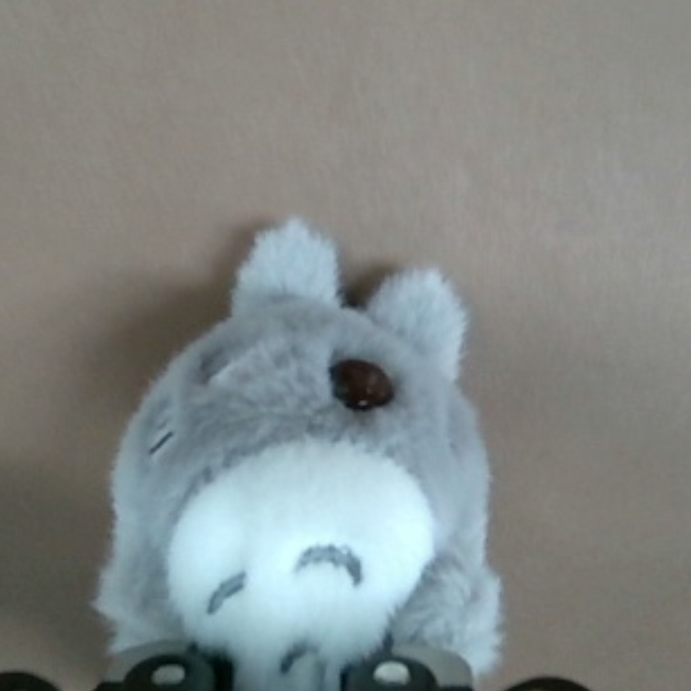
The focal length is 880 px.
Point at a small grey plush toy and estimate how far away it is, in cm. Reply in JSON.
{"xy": [300, 471], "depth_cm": 13.1}
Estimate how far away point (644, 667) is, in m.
0.230
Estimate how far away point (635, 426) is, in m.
0.215
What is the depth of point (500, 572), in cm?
21.2
